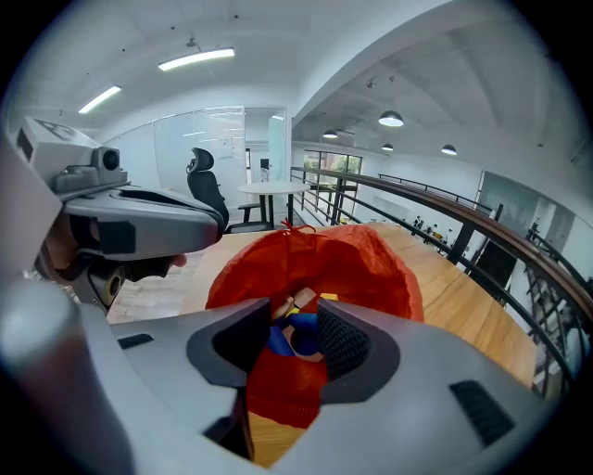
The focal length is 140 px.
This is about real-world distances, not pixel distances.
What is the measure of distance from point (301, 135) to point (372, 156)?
13.206 ft

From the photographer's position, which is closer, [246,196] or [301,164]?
[246,196]

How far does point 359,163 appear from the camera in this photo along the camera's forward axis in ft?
21.15

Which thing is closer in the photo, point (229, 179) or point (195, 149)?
point (195, 149)

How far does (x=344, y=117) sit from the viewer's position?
4.42 metres

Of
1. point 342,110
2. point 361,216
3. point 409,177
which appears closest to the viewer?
point 342,110

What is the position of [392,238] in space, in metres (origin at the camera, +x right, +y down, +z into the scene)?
(0.484, 0.033, 0.601)

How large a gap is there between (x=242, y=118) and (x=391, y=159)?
7.05 metres

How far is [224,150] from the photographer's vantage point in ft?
8.55

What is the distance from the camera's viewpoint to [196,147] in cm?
239.7

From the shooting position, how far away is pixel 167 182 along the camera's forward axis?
251.8 centimetres

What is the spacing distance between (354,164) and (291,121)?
197.02 inches

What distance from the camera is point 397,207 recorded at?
257.28 inches

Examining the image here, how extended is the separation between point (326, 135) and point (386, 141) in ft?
11.30

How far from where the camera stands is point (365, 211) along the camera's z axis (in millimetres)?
7435

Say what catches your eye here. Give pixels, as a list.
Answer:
- strip light (196, 59)

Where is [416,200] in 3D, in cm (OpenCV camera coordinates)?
(73.2, -18.7, 66.4)

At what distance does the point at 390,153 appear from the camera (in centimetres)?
570.3
